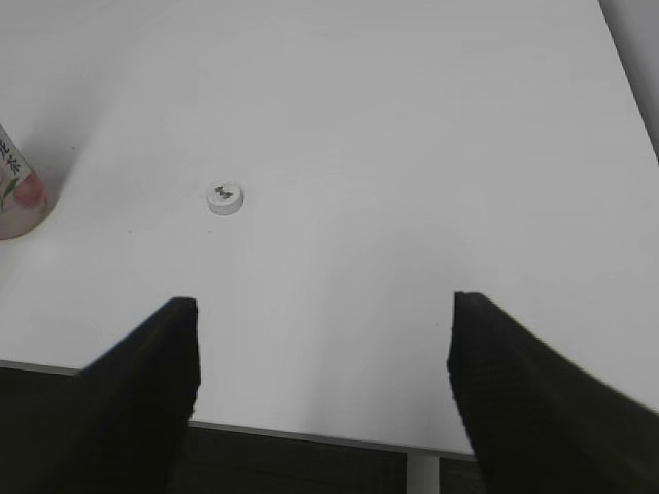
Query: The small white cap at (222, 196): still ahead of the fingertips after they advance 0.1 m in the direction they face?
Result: Yes.
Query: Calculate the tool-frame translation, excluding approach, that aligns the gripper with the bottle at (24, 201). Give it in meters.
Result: The alignment correction needed for the bottle at (24, 201) in the tool frame is 0.226 m to the left and 0.069 m down.
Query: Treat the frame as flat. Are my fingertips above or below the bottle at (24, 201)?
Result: In the frame, the fingertips are below the bottle at (24, 201).
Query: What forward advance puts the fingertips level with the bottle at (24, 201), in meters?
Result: About 0.270 m.
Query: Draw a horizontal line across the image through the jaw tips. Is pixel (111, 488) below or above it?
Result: In the image, pixel (111, 488) is below the jaw tips.
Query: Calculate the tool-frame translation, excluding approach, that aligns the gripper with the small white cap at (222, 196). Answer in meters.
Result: You'd move 0.081 m to the left and 0.075 m down.
